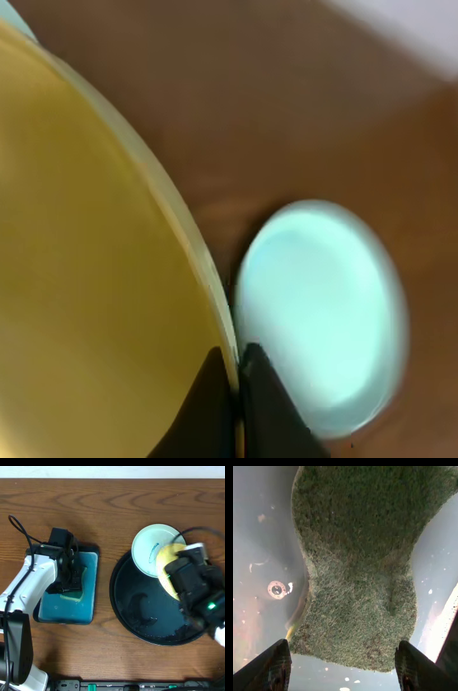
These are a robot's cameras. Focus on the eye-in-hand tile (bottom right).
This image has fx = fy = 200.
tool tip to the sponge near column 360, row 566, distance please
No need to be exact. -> 0.04m in a straight line.
